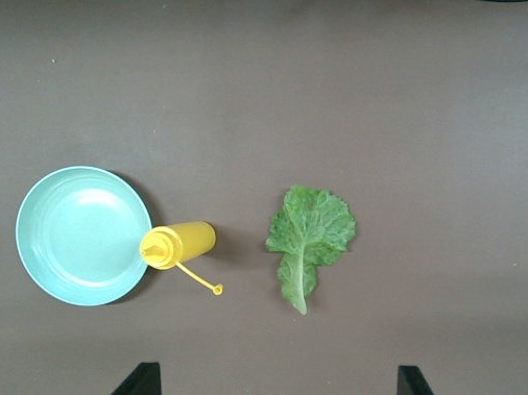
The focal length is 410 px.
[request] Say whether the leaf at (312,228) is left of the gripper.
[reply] No
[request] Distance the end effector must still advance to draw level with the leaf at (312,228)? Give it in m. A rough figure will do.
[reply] 0.39 m
